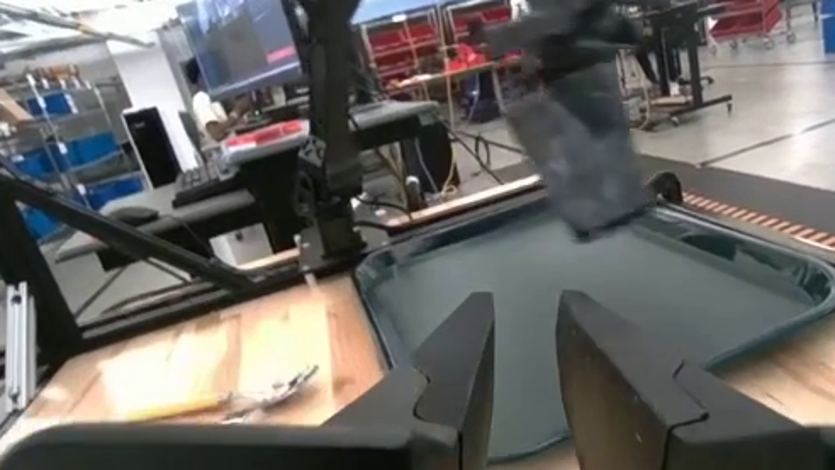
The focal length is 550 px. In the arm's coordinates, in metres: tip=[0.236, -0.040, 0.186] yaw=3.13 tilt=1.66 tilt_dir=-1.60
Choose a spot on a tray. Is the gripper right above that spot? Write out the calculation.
Tray: at (722, 296)
Going straight down, the gripper lands: below the picture
Offset right in the picture ≈ 0.164 m
Offset up in the picture ≈ 0.348 m
Picture right, in the arm's axes = (cos(yaw), sin(yaw)) = (cos(3.13), sin(3.13)) = (-1.000, 0.012)
Picture up, in the arm's axes = (-sin(yaw), cos(yaw)) = (-0.012, -1.000)
Move = offset right * picture right + offset up * picture up = 0.164 * (-1.000, 0.012) + 0.348 * (-0.012, -1.000) = (-0.168, -0.346) m
Target = tip + move = (0.236, -0.040) + (-0.168, -0.346) = (0.068, -0.386) m
Distance to move = sqrt((-0.168)^2 + (-0.346)^2) = 0.385 m
Lined up (within 0.02 m)? 0.385 >= 0.02, so no
